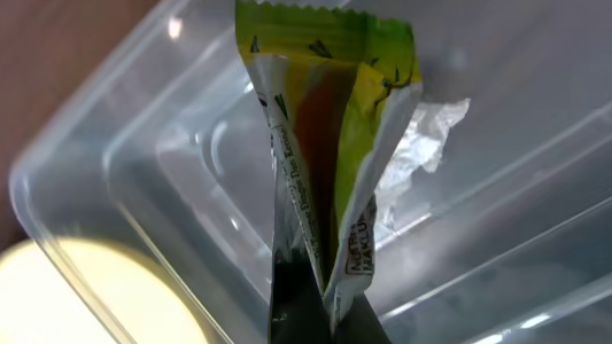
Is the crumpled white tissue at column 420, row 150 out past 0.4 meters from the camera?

No.

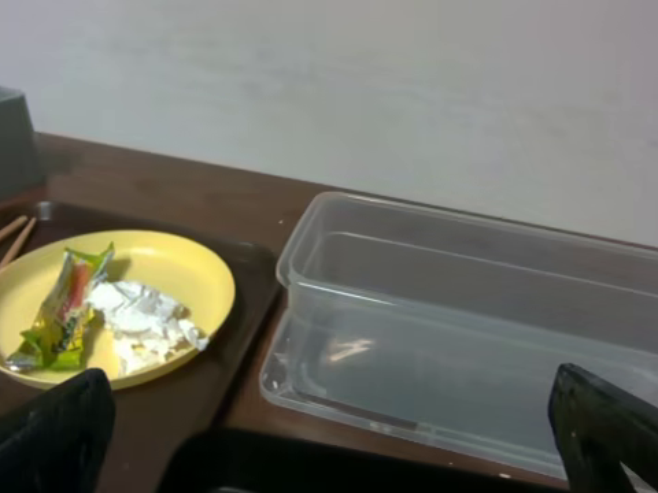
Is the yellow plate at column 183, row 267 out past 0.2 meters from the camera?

Yes.

